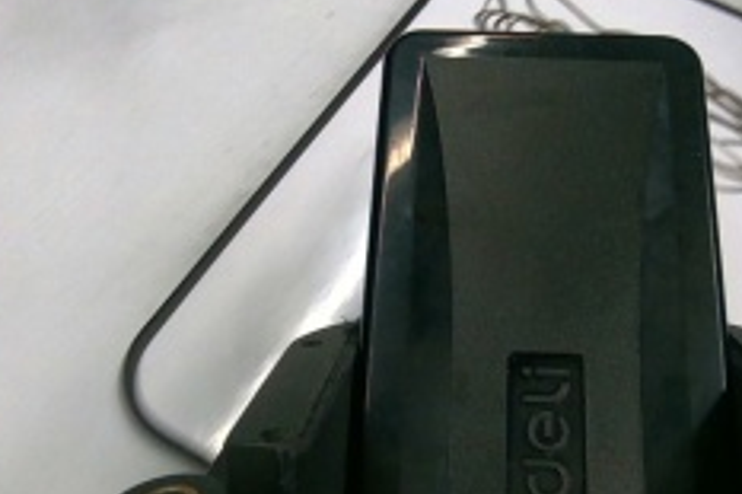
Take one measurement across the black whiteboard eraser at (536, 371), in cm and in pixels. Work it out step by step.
True size ≈ 4.4 cm
Edges: (361, 371), (724, 371)
Size in pixels = 724 - 361 = 363 px
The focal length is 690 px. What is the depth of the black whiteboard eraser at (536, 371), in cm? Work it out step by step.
Depth = focal length × true size / size in pixels = 690 × 4.4 / 363 = 8.4 cm
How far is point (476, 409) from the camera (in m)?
0.08
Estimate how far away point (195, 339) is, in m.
0.17
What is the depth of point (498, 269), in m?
0.09
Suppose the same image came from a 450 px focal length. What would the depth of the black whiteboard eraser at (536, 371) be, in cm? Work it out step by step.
Depth = focal length × true size / size in pixels = 450 × 4.4 / 363 = 5.5 cm
